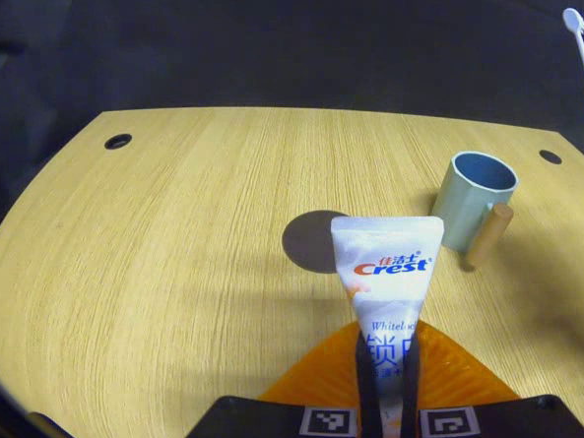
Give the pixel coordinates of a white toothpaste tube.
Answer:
(388,275)

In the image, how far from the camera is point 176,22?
0.55 m

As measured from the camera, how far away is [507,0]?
15.79 inches

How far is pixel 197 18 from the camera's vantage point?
54.7cm

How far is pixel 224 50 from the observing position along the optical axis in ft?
2.01

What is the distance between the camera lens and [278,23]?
55.2cm

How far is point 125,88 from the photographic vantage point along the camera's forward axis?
0.70 m

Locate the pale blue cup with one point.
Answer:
(473, 199)

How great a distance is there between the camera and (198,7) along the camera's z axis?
52.5 centimetres

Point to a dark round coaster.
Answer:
[309, 241]

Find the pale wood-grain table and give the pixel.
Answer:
(152,261)

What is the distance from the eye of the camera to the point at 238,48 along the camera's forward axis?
0.61 m
